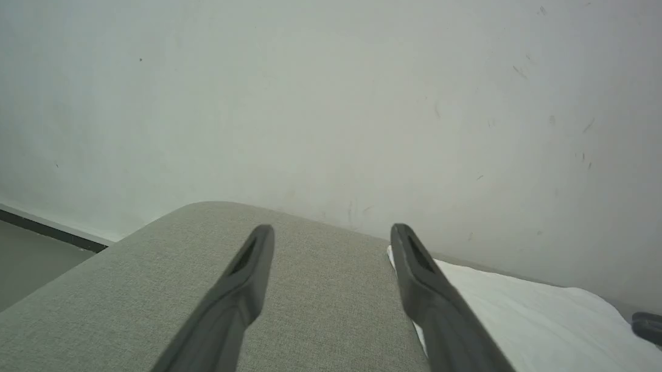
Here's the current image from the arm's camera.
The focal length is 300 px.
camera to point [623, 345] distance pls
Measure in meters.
0.345m
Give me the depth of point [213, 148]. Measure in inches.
27.7in
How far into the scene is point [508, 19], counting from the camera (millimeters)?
491mm
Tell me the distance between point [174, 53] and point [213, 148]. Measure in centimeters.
21.4cm
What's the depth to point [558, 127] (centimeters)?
52.1cm
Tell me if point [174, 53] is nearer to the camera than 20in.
No
